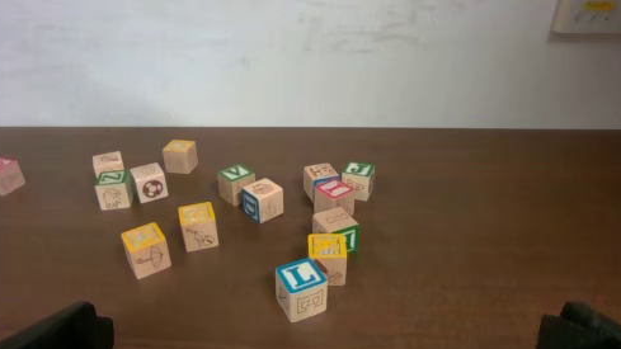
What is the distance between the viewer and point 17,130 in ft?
2.016

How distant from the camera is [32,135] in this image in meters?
0.600

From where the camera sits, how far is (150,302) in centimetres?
31.8

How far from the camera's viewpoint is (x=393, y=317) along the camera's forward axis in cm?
30.9

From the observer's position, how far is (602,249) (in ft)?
1.260

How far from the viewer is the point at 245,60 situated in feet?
1.915

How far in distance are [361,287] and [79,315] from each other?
0.915ft

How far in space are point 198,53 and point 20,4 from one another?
0.793ft

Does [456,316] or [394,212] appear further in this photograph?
[394,212]

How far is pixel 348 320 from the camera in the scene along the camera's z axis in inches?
12.06

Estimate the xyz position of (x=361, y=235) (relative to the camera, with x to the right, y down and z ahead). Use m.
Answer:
(0.049, 0.059, 0.397)

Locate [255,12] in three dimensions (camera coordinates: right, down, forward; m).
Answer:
(-0.073, -0.219, 0.553)

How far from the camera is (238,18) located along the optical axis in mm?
556

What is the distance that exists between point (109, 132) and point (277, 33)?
28.9cm

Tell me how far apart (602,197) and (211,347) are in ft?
1.466

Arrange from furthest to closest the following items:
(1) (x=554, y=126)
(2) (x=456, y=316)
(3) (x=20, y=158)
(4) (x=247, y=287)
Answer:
(1) (x=554, y=126) > (3) (x=20, y=158) > (4) (x=247, y=287) > (2) (x=456, y=316)

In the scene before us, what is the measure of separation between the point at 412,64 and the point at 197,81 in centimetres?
31.0

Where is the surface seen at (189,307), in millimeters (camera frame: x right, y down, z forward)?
(-93, 103, 315)

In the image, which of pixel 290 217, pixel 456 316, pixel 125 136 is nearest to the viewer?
pixel 456 316

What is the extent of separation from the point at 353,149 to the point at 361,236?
0.641 feet

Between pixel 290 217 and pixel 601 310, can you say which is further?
pixel 290 217

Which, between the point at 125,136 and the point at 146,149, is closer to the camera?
the point at 146,149

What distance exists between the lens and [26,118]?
0.622m
